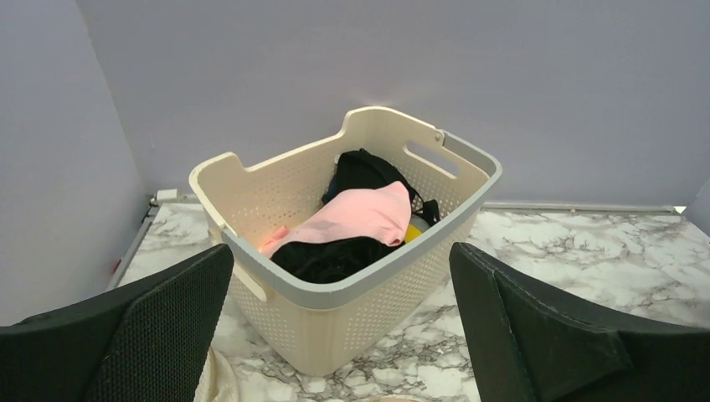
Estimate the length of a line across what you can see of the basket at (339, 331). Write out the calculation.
Physical span ≈ 30.9 cm
Edge pixels: (331, 136), (398, 323)
Apparent span = √((398 − 331)² + (323 − 136)²) = 199 px
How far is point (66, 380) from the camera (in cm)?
6.4
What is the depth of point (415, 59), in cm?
59.2
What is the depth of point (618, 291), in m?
0.607
